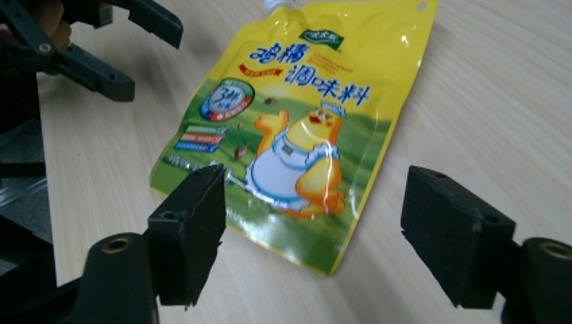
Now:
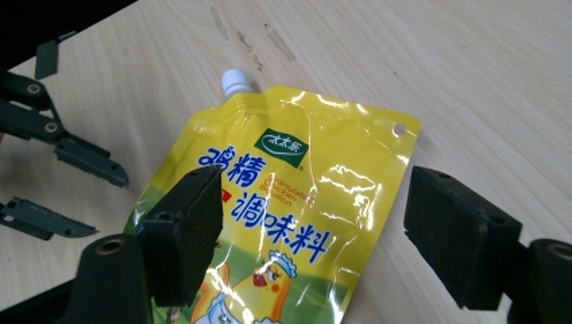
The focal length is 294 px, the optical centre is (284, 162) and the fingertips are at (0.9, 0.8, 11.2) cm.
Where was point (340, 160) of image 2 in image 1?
[372, 41]
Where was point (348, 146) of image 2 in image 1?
[378, 31]
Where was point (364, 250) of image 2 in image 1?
[401, 96]
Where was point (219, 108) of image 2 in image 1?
[263, 22]
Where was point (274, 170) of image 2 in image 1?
[317, 50]
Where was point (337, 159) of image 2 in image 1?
[370, 41]
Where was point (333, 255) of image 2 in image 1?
[376, 101]
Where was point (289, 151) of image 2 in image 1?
[328, 40]
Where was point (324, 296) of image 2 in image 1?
[371, 129]
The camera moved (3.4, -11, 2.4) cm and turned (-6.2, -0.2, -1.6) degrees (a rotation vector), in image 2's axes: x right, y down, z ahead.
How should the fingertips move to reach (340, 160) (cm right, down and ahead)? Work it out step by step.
Match in image 1: (372, 41)
Lens distortion: small
With the camera's turn undone = (372, 41) rotated by (6.2, 0.2, 1.6) degrees = (382, 4)
Disparity in y = 4 - 160 = -156 px
Pixels from centre = 4 - 162 = -158 px
Depth = (focal length * move down - pixels from centre * move ahead) / disparity = (294 * (-11) - (-158) * 2.4) / (-156) = (-3234 - (-379.2)) / (-156) = -2854.8 / (-156) = 18.3 cm
Right of the camera = (x - centre x) * depth / focal length = (340 - 284) * 18.3 / 294 = 3.5 cm
Down from the camera = (y - centre y) * depth / focal length = (160 - 162) * 18.3 / 294 = -0.1 cm
Offset = (right, down, depth) - fingertips = (3.5, -0.1, 18.3) - (0.9, 0.8, 11.2) = (2.6, -0.9, 7.1) cm
Between the fingers? no
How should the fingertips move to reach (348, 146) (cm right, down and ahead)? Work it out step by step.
Match in image 1: (378, 31)
Lens distortion: small
With the camera's turn undone = (378, 31) rotated by (6.2, 0.2, 1.6) degrees = (389, -6)
Disparity in y = -6 - 146 = -152 px
Pixels from centre = -6 - 162 = -168 px
Depth = (focal length * move down - pixels from centre * move ahead) / disparity = (294 * (-11) - (-168) * 2.4) / (-152) = (-3234 - (-403.2)) / (-152) = -2830.8 / (-152) = 18.6 cm
Right of the camera = (x - centre x) * depth / focal length = (348 - 284) * 18.6 / 294 = 4.0 cm
Down from the camera = (y - centre y) * depth / focal length = (146 - 162) * 18.6 / 294 = -1.0 cm
Offset = (right, down, depth) - fingertips = (4.0, -1.0, 18.6) - (0.9, 0.8, 11.2) = (3.1, -1.8, 7.4) cm
Between the fingers? no
